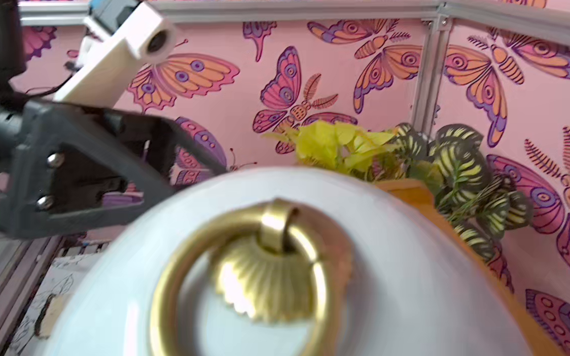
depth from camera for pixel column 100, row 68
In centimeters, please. approx. 21.7 cm
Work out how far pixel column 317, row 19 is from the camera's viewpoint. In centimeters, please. approx. 57.9 cm
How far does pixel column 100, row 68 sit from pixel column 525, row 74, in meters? approx. 0.540 m
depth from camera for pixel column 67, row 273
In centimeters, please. approx. 60.6 cm
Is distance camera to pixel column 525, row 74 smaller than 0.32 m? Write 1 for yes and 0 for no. 0
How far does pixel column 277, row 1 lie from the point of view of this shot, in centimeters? approx. 52.3 cm
